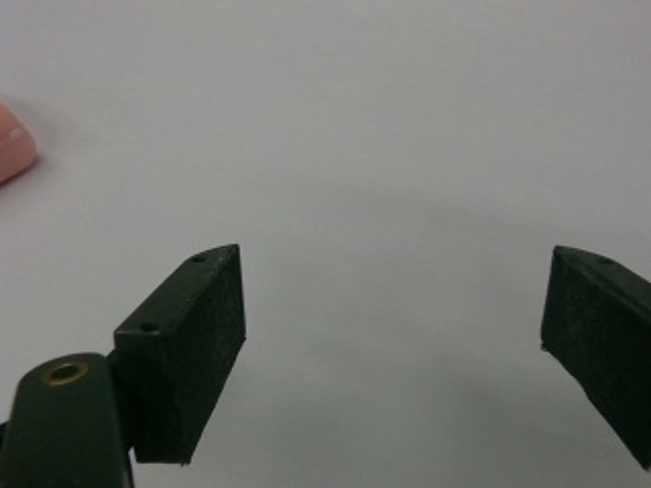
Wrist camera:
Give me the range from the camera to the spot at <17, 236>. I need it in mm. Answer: 158 mm
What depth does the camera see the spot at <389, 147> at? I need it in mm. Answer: 180 mm
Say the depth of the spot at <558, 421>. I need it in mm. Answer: 112 mm
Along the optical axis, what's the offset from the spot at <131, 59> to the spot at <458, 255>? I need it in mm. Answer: -78 mm
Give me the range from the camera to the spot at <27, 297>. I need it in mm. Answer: 142 mm
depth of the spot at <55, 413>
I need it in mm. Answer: 55 mm
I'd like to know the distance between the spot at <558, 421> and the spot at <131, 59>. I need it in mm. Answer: 237 mm
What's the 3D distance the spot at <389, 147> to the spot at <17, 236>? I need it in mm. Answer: 138 mm
